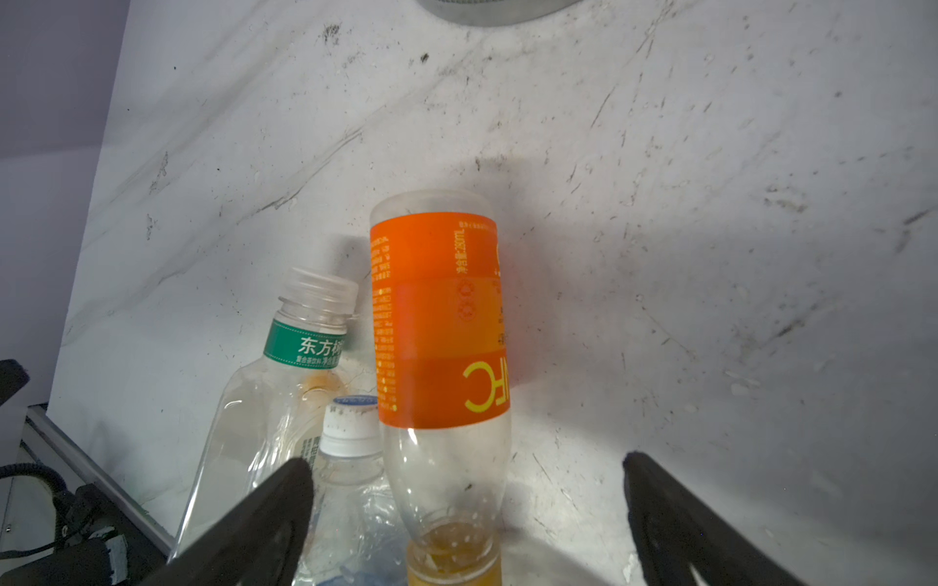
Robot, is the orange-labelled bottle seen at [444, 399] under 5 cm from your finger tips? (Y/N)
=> Y
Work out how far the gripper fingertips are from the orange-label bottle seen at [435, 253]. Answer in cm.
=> Roughly 7.0 cm.
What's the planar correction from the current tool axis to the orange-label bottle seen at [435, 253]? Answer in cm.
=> Left: 0.9 cm, then up: 4.0 cm.
